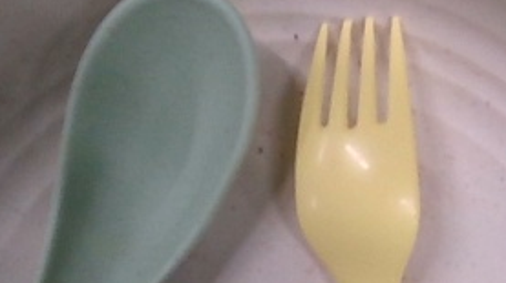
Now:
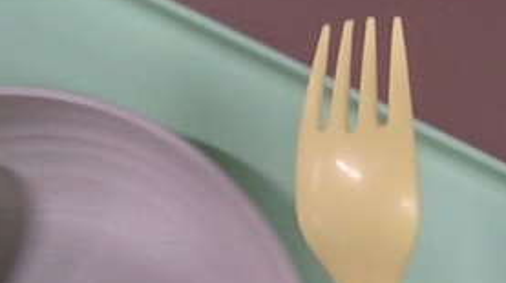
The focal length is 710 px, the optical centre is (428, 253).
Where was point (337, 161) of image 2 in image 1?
moved
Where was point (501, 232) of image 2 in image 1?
out of view
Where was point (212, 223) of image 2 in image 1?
out of view
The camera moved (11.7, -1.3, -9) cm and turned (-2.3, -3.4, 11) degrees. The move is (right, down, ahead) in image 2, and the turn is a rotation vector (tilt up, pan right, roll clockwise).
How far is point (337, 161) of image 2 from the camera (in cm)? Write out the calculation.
In image 1: it moved, so can't triangulate
Depth ≈ 15.9 cm
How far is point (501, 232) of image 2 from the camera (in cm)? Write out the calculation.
In image 1: out of view, so can't triangulate
Depth ≈ 25.0 cm
